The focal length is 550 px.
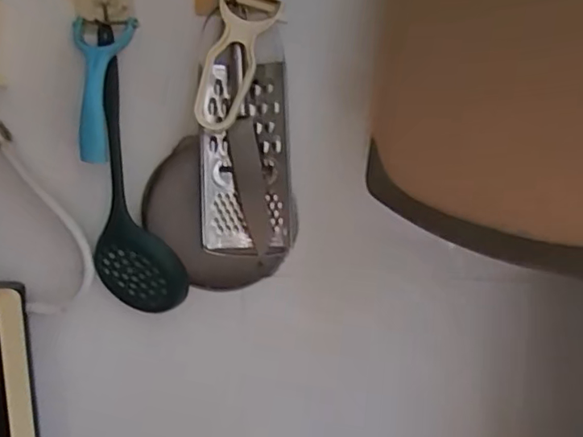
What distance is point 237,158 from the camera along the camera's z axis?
487 mm

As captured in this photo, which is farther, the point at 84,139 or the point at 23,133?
the point at 23,133

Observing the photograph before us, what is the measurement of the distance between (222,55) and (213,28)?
41mm

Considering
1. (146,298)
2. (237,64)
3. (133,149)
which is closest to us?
(237,64)

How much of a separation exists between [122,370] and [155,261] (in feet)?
0.685

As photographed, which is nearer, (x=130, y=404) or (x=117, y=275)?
(x=117, y=275)

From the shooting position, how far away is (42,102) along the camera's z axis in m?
0.555

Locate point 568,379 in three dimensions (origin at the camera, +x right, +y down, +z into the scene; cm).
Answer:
(25.4, 14.6, 52.6)

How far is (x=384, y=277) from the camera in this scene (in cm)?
57.9

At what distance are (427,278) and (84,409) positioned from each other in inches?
16.58

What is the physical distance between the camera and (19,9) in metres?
0.513

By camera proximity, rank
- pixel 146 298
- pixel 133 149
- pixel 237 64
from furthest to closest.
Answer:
pixel 133 149, pixel 146 298, pixel 237 64

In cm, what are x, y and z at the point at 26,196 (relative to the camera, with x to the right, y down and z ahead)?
(-32.2, -2.7, 65.4)

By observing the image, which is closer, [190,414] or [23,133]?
[23,133]

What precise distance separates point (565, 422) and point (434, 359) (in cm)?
12.5

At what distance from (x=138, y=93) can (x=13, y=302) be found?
0.796ft

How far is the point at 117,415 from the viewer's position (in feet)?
2.136

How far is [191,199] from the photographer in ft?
1.672

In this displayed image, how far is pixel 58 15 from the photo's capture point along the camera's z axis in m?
0.515

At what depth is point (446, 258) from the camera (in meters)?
0.542

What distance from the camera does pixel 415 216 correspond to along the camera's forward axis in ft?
1.230

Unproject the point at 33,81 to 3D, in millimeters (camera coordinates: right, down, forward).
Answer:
(-266, -141, 547)

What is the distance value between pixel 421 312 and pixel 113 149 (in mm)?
343
